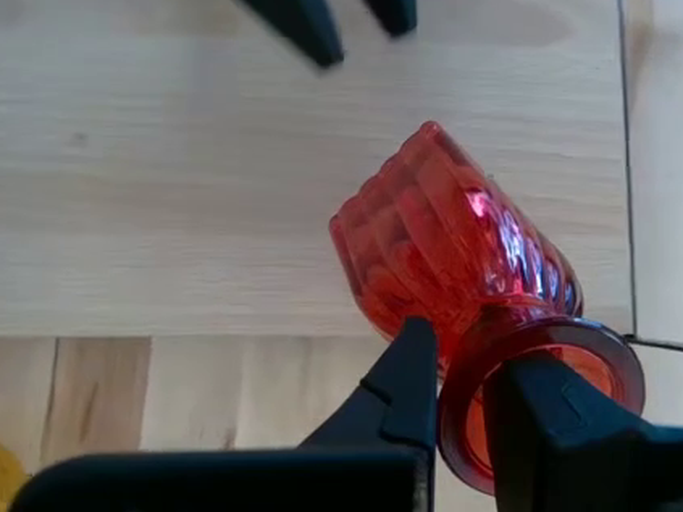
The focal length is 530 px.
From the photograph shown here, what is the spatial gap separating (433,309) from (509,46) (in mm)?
159

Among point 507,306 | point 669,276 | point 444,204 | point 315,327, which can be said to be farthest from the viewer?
point 669,276

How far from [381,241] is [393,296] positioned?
1.9 centimetres

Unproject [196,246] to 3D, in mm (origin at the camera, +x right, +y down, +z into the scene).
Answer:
(-59, -4, 224)

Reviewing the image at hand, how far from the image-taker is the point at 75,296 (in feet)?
0.74

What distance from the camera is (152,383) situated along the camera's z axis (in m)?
0.27

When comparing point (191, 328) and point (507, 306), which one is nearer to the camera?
point (507, 306)

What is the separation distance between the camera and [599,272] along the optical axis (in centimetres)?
21.8

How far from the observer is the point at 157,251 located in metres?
0.23

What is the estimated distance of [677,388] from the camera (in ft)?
0.83

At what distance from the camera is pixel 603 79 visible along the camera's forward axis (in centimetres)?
22.6

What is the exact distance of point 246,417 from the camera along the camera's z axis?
0.860ft

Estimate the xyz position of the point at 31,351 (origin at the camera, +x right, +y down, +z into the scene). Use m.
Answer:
(-0.146, 0.045, 0.268)

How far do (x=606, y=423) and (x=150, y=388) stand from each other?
24.2 centimetres

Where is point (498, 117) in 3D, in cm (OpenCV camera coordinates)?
(6.9, -6.1, 22.6)

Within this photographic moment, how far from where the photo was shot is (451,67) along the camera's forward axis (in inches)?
8.98

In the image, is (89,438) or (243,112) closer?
(243,112)

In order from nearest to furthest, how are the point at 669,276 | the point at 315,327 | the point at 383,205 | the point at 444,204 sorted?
the point at 444,204 → the point at 383,205 → the point at 315,327 → the point at 669,276

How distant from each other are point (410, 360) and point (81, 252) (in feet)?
0.61

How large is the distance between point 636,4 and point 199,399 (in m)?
0.31

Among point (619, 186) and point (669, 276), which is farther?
point (669, 276)

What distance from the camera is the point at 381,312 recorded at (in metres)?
0.14

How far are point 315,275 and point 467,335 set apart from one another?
4.92 inches
